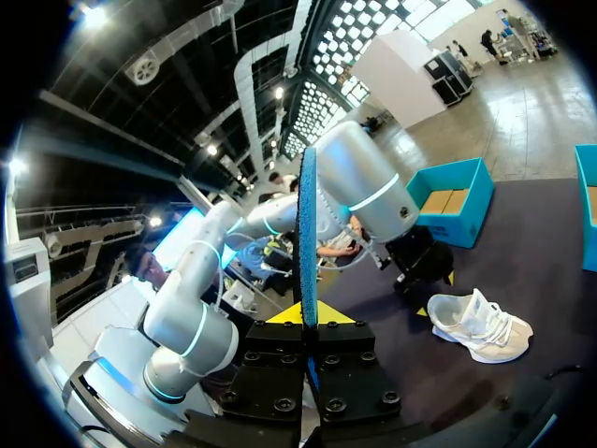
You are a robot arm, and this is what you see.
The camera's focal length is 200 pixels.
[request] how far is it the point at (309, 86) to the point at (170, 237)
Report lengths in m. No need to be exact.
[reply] Approx. 7.1 meters
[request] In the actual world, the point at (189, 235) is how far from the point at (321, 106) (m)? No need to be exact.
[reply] Approx. 7.0 meters
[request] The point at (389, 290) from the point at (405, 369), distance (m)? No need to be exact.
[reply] Approx. 0.3 meters
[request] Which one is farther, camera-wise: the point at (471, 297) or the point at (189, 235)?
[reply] The point at (189, 235)
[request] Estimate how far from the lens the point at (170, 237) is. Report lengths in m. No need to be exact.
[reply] Approx. 1.6 meters
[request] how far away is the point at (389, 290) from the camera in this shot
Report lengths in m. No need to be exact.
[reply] Approx. 0.6 meters
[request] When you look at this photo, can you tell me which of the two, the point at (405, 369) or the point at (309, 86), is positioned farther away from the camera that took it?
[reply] The point at (309, 86)
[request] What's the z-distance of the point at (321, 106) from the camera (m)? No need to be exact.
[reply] Approx. 6.6 meters
